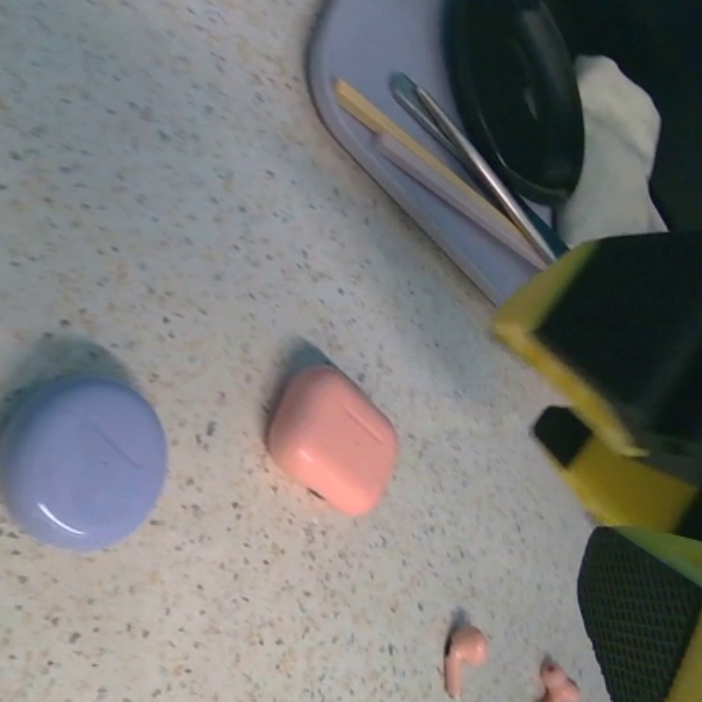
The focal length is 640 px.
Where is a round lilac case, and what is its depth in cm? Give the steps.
Location: (82, 462)
Opposite edges: (65, 546), (94, 377)
Apparent span = sqrt((94 - 65)^2 + (546 - 377)^2) = 171 px
Physical span ≈ 4.6 cm
Distance from the camera = focal length * physical span / apparent span = 640 * 4.6 / 171 = 17.2 cm
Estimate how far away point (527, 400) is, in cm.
38.1
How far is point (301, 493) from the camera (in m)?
0.251
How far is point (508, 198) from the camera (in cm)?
35.2
